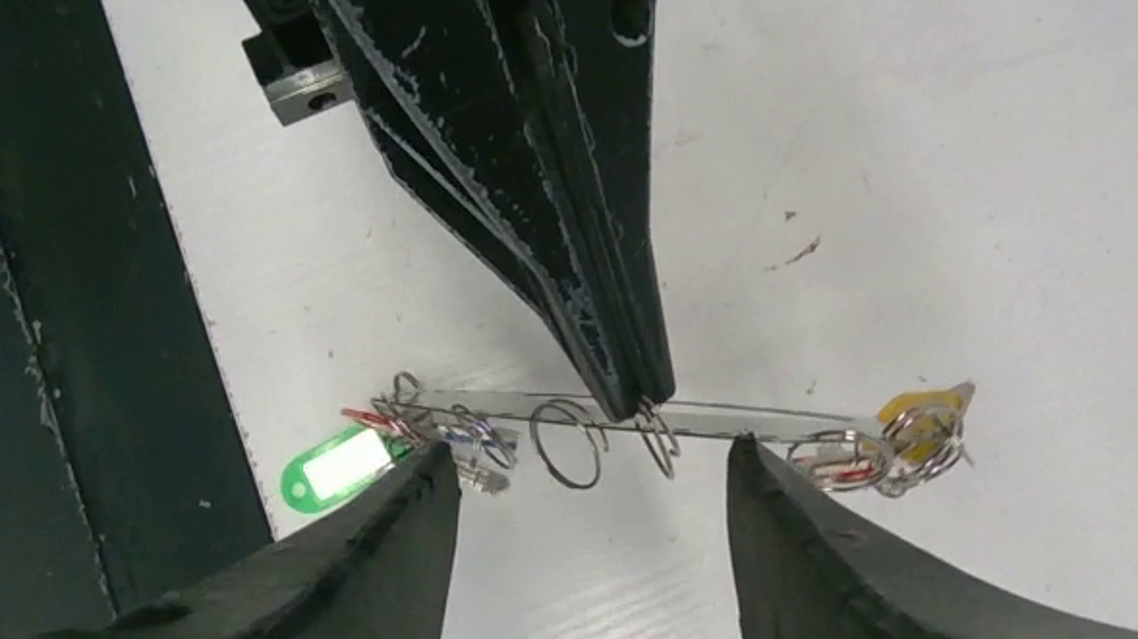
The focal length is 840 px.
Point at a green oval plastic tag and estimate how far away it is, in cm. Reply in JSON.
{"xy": [339, 466], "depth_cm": 31.4}
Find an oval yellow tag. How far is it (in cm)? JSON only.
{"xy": [922, 419], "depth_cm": 33.3}
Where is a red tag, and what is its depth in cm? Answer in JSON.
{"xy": [829, 462], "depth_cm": 32.8}
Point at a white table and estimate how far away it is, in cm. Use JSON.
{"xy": [1036, 180], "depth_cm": 35.1}
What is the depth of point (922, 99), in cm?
35.1
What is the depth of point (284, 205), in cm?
32.4
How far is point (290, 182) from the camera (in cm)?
32.5
